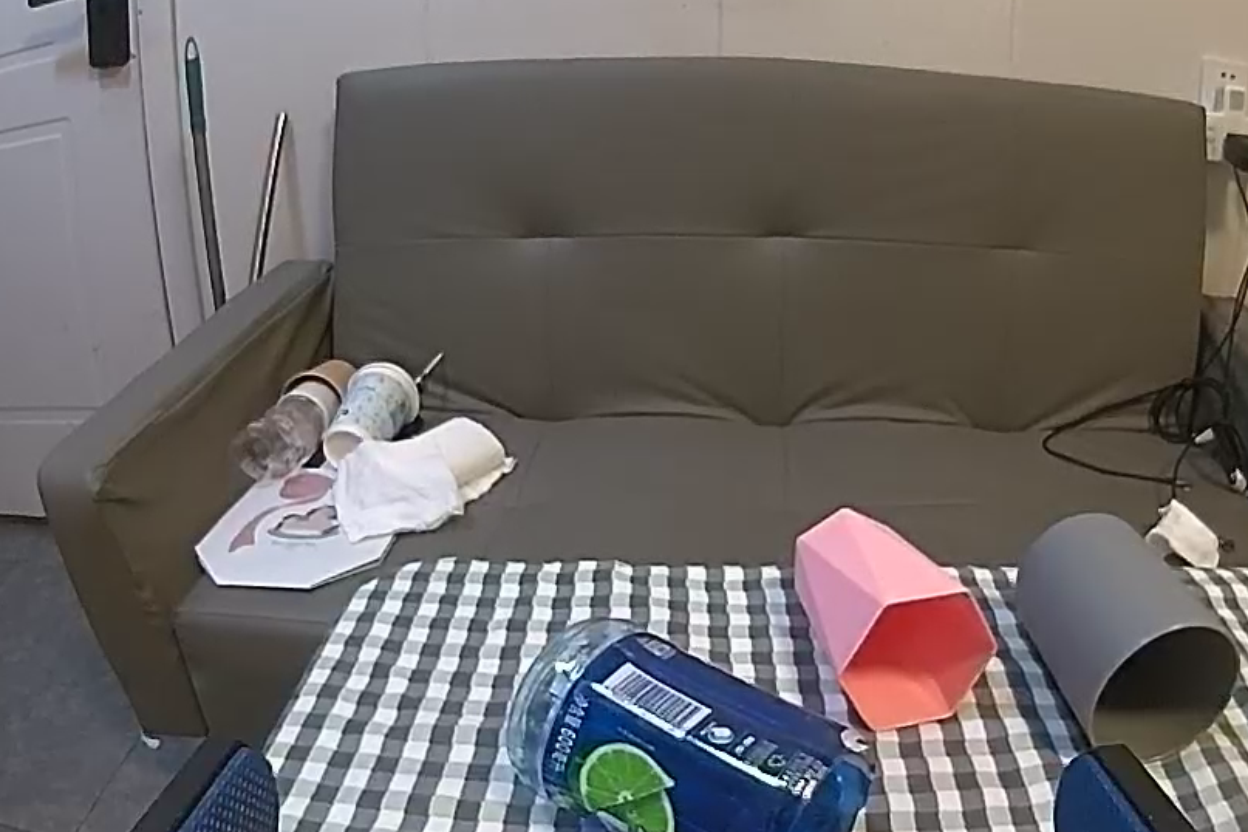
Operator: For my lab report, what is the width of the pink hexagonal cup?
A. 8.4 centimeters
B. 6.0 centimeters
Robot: B
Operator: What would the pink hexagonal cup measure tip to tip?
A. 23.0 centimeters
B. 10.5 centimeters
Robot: B
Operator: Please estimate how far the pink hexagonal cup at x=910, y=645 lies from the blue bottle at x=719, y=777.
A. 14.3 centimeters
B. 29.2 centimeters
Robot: A
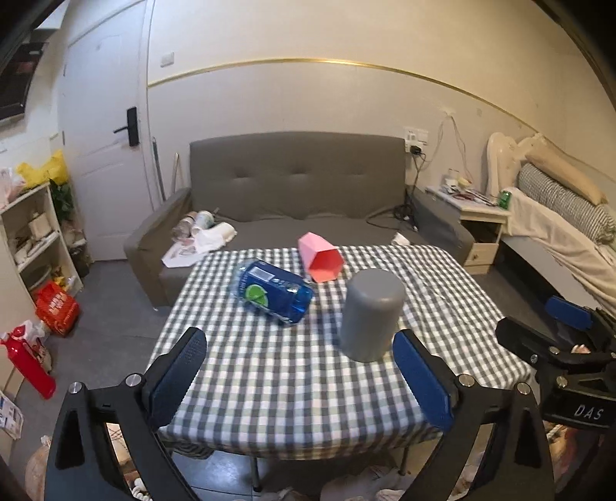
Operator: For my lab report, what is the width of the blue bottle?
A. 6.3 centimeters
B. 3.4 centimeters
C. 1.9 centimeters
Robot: A
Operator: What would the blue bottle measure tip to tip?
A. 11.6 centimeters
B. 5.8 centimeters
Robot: A
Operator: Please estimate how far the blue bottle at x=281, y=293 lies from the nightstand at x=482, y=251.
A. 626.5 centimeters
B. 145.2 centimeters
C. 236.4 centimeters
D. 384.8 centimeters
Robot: B
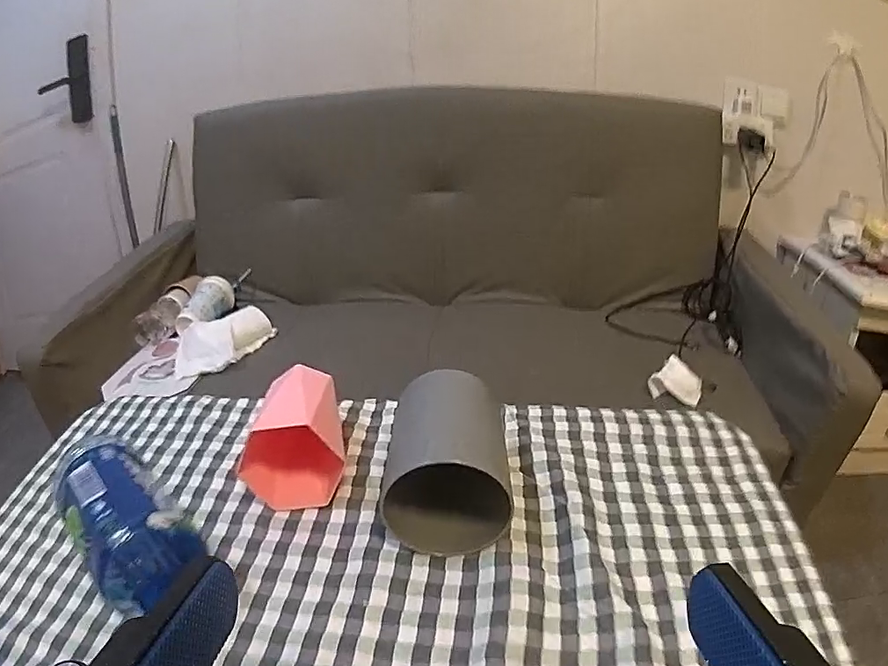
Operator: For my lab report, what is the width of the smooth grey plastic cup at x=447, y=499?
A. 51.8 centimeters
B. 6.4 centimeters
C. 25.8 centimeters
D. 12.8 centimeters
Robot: B
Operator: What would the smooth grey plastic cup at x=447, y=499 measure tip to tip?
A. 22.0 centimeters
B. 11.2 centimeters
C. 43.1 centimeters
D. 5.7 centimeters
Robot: B
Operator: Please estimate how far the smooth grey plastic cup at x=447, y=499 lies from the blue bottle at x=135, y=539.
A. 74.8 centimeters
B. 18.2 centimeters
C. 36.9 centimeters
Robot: B
